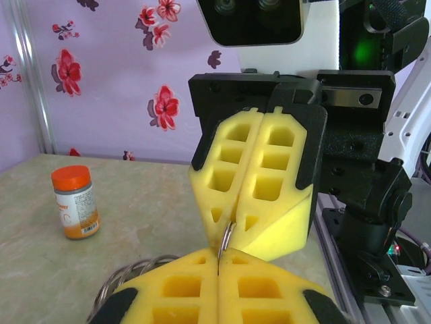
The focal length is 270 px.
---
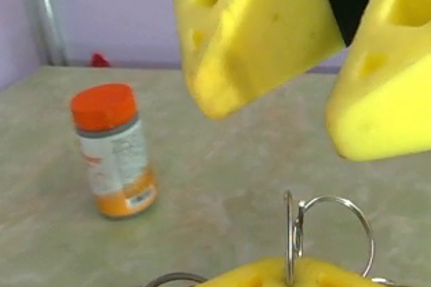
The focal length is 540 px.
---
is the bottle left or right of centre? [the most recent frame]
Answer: left
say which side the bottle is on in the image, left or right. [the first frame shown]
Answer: left
